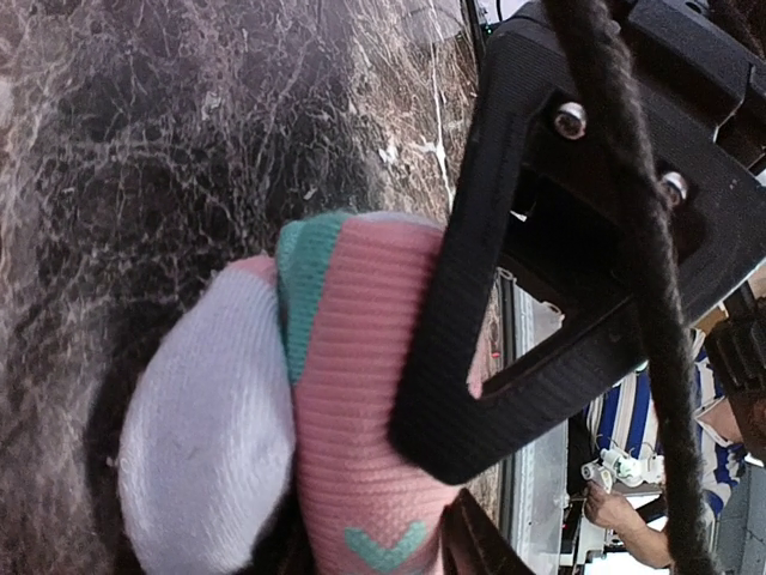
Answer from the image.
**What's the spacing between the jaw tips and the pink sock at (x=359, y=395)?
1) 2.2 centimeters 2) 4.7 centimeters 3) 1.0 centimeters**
2

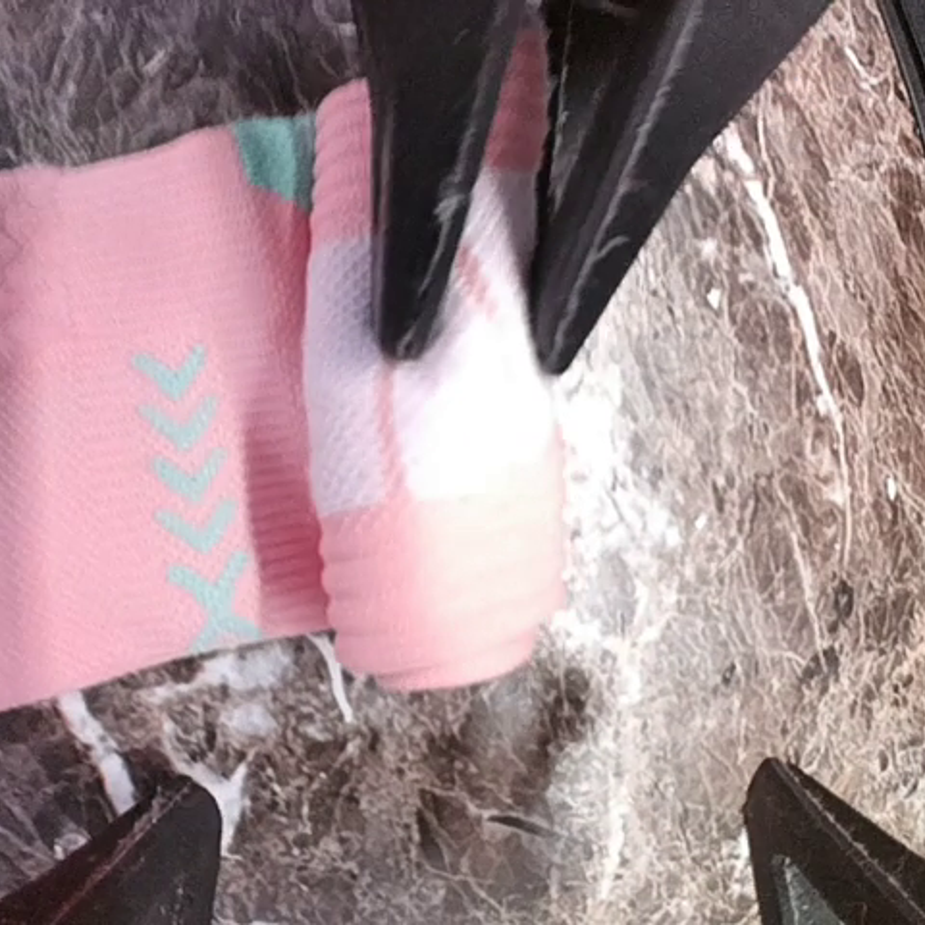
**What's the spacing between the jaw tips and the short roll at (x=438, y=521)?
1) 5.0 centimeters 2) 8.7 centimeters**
1

